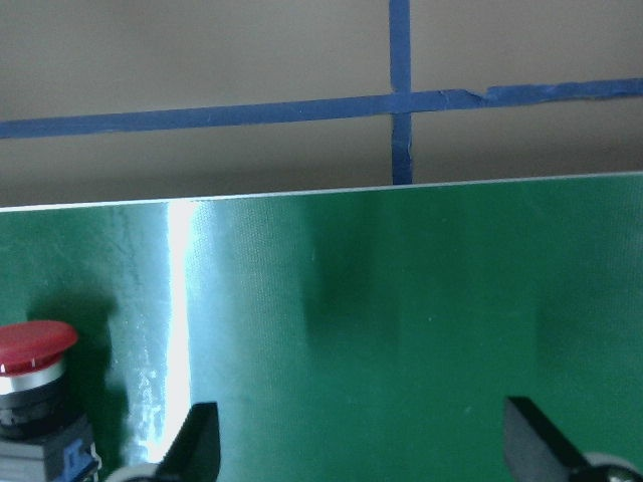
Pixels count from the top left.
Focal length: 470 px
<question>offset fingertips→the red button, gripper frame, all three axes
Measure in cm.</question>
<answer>The red button is 12.0 centimetres to the left, 1.7 centimetres up and 1.5 centimetres forward.</answer>
